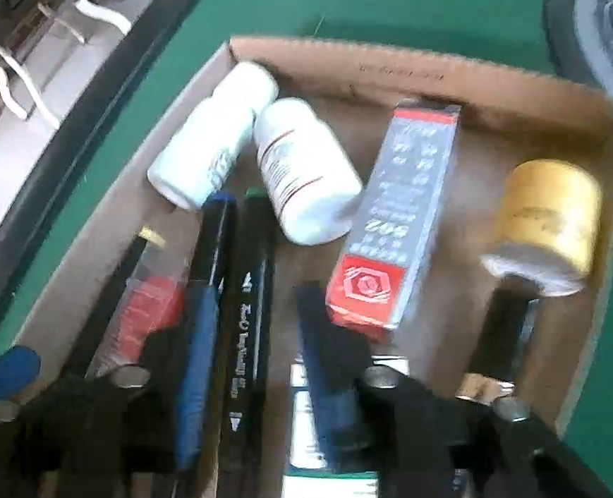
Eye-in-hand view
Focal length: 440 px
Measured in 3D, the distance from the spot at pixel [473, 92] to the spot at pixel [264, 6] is 8 inches.
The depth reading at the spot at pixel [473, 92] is 6 inches.
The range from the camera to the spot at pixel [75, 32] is 75 inches.
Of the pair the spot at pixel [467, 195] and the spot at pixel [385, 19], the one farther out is the spot at pixel [385, 19].
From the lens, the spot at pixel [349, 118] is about 8 inches away.
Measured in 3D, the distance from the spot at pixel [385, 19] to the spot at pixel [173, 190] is 6 inches.
